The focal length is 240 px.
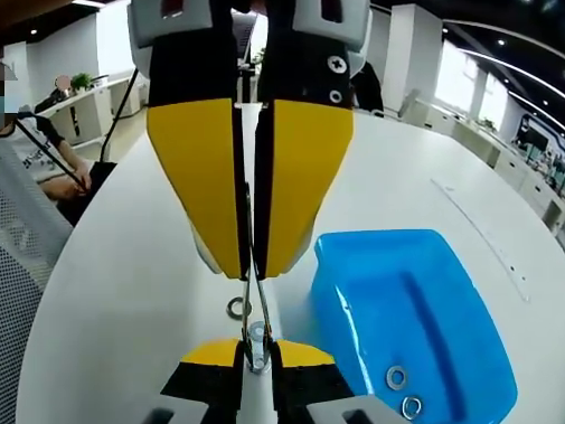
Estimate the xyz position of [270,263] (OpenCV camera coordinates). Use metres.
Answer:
(-0.003, 0.014, 0.065)

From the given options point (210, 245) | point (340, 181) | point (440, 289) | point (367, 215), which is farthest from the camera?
point (340, 181)

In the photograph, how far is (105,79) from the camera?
2.928 m

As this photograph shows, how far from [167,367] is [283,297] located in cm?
10.2

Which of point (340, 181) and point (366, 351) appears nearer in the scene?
point (366, 351)

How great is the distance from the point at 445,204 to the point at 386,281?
245 millimetres

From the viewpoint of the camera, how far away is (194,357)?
75 millimetres

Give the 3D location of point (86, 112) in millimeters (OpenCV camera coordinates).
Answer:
(-2594, -1465, 2188)

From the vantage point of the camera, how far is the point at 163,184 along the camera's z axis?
0.285m

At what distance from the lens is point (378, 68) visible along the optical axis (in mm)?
3664

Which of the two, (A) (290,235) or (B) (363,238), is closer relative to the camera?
(A) (290,235)

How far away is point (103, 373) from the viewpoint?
0.319 ft

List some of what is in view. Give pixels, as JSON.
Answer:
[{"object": "person", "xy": [7, 118]}]

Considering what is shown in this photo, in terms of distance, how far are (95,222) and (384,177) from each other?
1.386 feet

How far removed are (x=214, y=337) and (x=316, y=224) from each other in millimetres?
155

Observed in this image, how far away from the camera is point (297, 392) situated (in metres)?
0.060

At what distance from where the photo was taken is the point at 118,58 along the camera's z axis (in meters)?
2.912

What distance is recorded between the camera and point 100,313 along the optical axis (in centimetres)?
13.3
